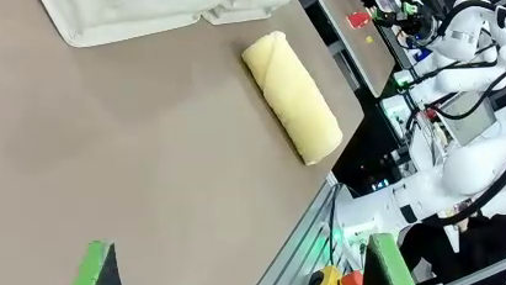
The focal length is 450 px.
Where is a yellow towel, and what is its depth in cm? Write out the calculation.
Pixel: (281, 75)
Opposite edges: (258, 39), (328, 153)
Span in pixels = sqrt((328 - 258)**2 + (153 - 39)**2) = 134 px
Real span ~ 20.8 cm
Distance = focal length * real span / span in pixels = 450 * 20.8 / 134 = 69.9 cm
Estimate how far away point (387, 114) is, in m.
2.118
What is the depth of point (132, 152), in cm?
42.1
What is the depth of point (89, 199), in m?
0.355
